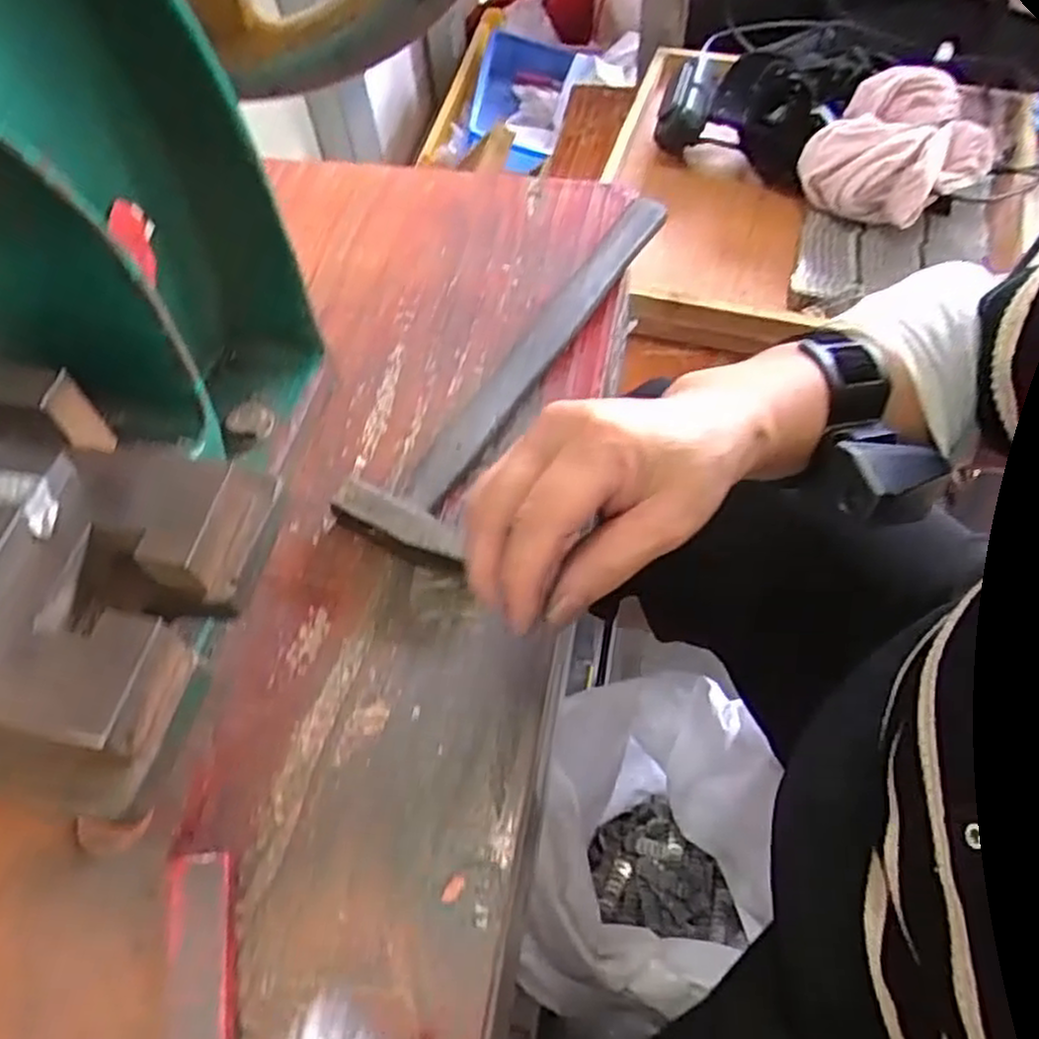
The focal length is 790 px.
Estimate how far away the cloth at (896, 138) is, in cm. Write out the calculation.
Edges: (804, 195), (963, 93)
True span ≈ 17.4 cm
Span in the image = √((963 − 804)² + (195 − 93)²) = 189 px
Distance = focal length × true span ÷ span in the image = 790 × 17.4 ÷ 189 = 72.7 cm
